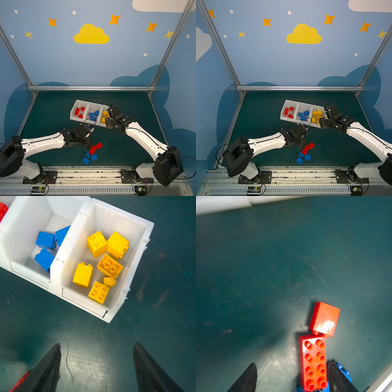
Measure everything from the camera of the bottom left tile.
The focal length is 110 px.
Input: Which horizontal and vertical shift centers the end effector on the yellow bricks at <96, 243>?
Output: right 6 millimetres; up 67 millimetres
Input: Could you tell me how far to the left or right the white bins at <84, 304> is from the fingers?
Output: left 18 millimetres
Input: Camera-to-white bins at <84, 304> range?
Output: 214 millimetres
